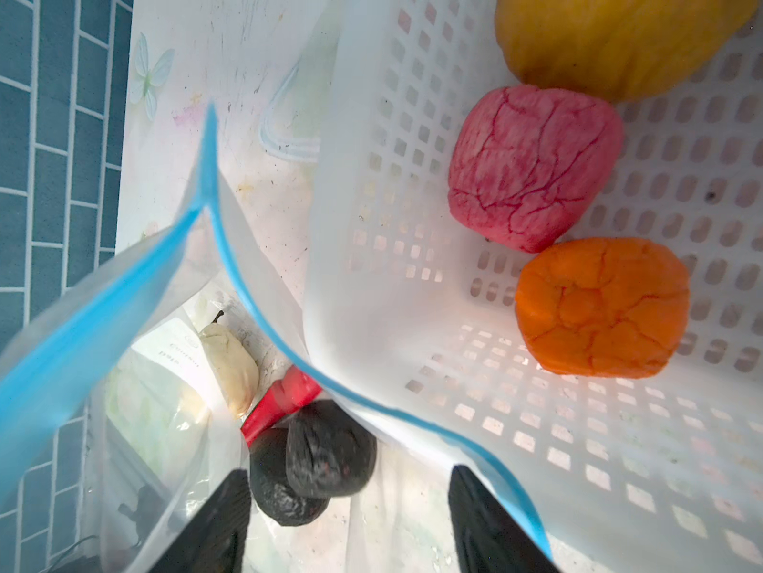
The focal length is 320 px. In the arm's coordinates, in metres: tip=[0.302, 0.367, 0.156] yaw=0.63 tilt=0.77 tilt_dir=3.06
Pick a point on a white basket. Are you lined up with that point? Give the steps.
White basket: pixel (653, 466)
Spot straight below the gripper: (391, 445)
Gap right in the image ≈ 0.077 m
Gap up in the image ≈ -0.002 m
Image right, in the arm's axes = (cos(yaw), sin(yaw)) = (cos(0.63), sin(0.63)) = (0.808, 0.589)
Image up, in the arm's axes = (-sin(yaw), cos(yaw)) = (-0.589, 0.808)
Move = gap right × image right + gap up × image up = 0.077 × (0.808, 0.589) + (-0.002) × (-0.589, 0.808) = (0.063, 0.044) m
Goal = tip + move = (0.302, 0.367) + (0.063, 0.044) = (0.365, 0.411) m
Length of the move = √(0.063² + 0.044²) = 0.077 m
Lined up (within 0.02 m)? 0.077 ≥ 0.02, so no
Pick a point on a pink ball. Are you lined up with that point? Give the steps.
Pink ball: pixel (538, 146)
Spot straight below the gripper: (391, 445)
Gap right in the image ≈ 0.044 m
Gap up in the image ≈ 0.106 m
Image right, in the arm's axes = (cos(yaw), sin(yaw)) = (cos(0.63), sin(0.63)) = (0.808, 0.589)
Image up, in the arm's axes = (-sin(yaw), cos(yaw)) = (-0.589, 0.808)
Move = gap right × image right + gap up × image up = 0.044 × (0.808, 0.589) + 0.106 × (-0.589, 0.808) = (-0.027, 0.112) m
Goal = tip + move = (0.302, 0.367) + (-0.027, 0.112) = (0.275, 0.479) m
Length of the move = √((-0.027)² + 0.112²) = 0.115 m
Lined up (within 0.02 m)? 0.115 ≥ 0.02, so no
